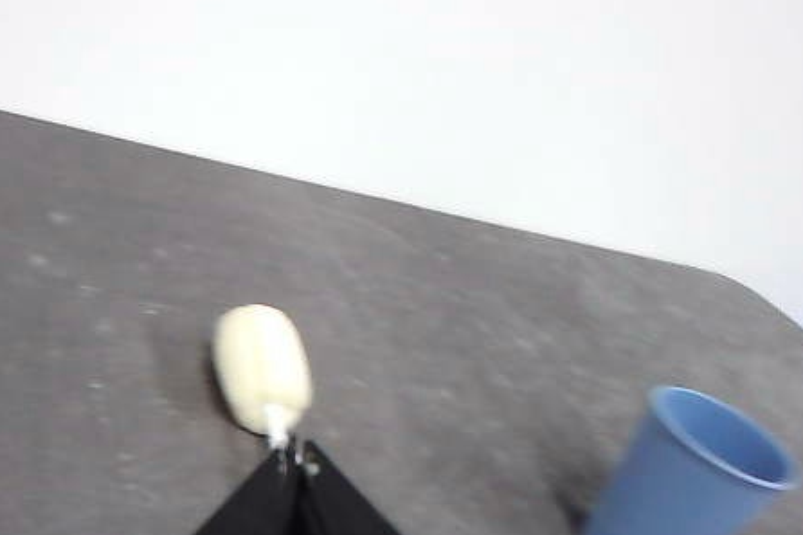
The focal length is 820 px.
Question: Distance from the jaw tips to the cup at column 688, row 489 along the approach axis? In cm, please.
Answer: about 27.7 cm

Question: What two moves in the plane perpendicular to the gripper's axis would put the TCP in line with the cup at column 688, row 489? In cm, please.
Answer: right: 21.2 cm and down: 17.9 cm

